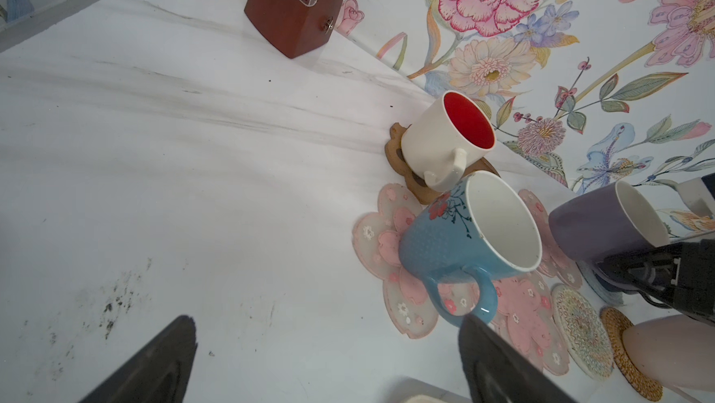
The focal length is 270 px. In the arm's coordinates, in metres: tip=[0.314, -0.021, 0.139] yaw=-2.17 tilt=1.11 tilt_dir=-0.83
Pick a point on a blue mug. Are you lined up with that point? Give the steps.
Blue mug: at (473, 236)
Going straight down, the gripper lands at: (246, 356)
Gap right in the picture ≈ 0.135 m
Gap up in the picture ≈ 0.068 m
Picture right, in the arm's axes = (cos(yaw), sin(yaw)) = (cos(-2.17), sin(-2.17)) = (-0.564, -0.826)
Picture up, in the arm's axes = (-sin(yaw), cos(yaw)) = (0.826, -0.564)
Move = gap right · picture right + gap up · picture up = 0.135 · (-0.564, -0.826) + 0.068 · (0.826, -0.564) = (-0.020, -0.150) m
Target = tip + move = (0.314, -0.021) + (-0.020, -0.150) = (0.294, -0.171) m
Distance to move = √((-0.020)² + (-0.150)²) = 0.151 m
Lined up (within 0.02 m)? 0.151 ≥ 0.02, so no
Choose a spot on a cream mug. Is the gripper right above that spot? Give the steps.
Cream mug: at (451, 136)
Going straight down, the gripper lands at: (246, 356)
Gap right in the picture ≈ 0.176 m
Gap up in the picture ≈ 0.191 m
Picture right, in the arm's axes = (cos(yaw), sin(yaw)) = (cos(-2.17), sin(-2.17)) = (-0.564, -0.826)
Picture up, in the arm's axes = (-sin(yaw), cos(yaw)) = (0.826, -0.564)
Move = gap right · picture right + gap up · picture up = 0.176 · (-0.564, -0.826) + 0.191 · (0.826, -0.564) = (0.059, -0.253) m
Target = tip + move = (0.314, -0.021) + (0.059, -0.253) = (0.373, -0.274) m
Distance to move = √(0.059² + (-0.253)²) = 0.260 m
Lined up (within 0.02 m)? 0.260 ≥ 0.02, so no
